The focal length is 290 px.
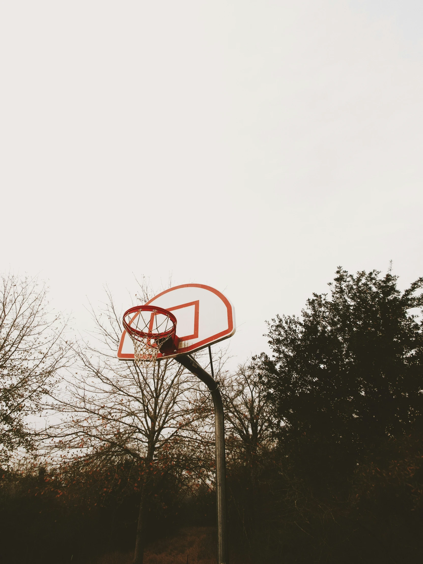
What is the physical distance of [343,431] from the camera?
8.71 metres

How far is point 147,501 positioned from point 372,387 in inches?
301

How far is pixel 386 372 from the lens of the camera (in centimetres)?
885

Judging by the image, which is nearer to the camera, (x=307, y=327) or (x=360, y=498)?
(x=360, y=498)

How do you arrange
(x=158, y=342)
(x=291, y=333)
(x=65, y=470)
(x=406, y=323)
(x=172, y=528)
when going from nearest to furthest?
(x=158, y=342) → (x=65, y=470) → (x=406, y=323) → (x=291, y=333) → (x=172, y=528)

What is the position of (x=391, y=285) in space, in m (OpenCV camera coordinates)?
(6.42, 0.12, 10.50)

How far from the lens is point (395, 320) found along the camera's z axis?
962cm

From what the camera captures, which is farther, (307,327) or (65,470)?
(307,327)

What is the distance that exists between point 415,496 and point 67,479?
8.25 meters

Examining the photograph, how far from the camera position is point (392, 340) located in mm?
9148

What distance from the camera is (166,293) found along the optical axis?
18.4 feet

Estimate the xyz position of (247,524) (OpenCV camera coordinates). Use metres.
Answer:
(1.67, 11.18, 13.52)

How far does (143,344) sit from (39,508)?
13458 mm

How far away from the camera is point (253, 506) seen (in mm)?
13680

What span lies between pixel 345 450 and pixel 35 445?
8.76 m

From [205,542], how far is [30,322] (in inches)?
562

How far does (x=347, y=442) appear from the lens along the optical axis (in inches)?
335

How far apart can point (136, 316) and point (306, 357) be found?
7883 mm

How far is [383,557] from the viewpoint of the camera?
6.77 metres

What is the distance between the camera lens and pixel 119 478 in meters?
8.12

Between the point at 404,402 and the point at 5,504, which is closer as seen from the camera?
the point at 404,402

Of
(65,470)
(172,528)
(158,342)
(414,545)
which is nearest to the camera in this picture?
(158,342)

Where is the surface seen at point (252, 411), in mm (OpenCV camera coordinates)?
(2091, 6693, 15125)
